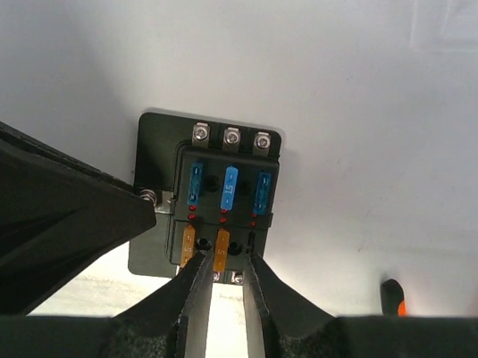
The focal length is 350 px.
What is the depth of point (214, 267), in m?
0.172
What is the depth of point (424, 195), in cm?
19.5
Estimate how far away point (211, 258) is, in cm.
16.0
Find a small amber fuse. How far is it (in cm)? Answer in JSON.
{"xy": [222, 241], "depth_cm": 16.8}
